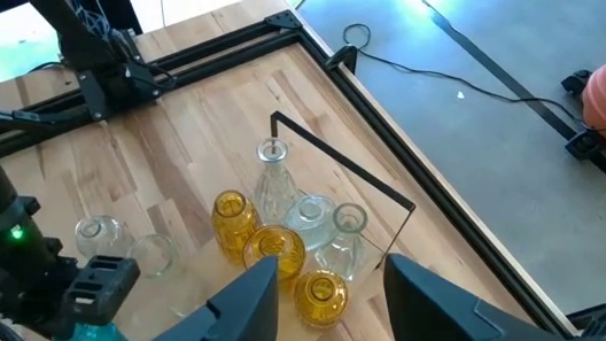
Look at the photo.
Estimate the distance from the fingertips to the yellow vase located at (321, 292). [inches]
11.6
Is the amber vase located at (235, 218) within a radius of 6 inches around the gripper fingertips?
no
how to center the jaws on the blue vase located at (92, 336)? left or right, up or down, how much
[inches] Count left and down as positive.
(8.1, 7.2)
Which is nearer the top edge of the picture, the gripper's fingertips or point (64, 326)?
the gripper's fingertips
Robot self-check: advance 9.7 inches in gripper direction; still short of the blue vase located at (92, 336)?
no
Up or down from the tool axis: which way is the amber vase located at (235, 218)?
down
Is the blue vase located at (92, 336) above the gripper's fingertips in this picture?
no
